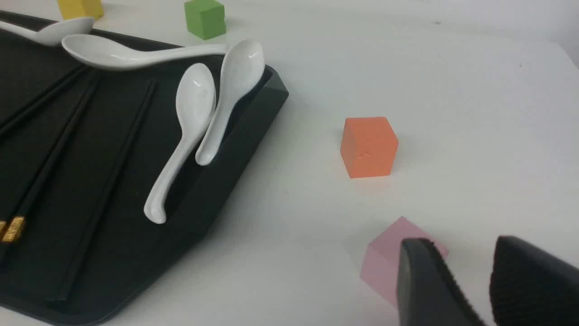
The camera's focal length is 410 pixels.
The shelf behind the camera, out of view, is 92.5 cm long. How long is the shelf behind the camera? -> 92.5 cm
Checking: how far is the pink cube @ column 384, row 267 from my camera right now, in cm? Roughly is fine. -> I'd say 25 centimeters.
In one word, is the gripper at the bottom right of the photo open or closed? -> Open
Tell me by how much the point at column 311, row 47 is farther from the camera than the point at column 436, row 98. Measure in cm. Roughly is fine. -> Close to 8 centimeters.
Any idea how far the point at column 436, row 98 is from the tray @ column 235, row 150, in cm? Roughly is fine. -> My estimate is 23 centimeters.
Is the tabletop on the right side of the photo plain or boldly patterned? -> The tabletop is plain, with no bold pattern on it.
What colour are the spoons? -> White
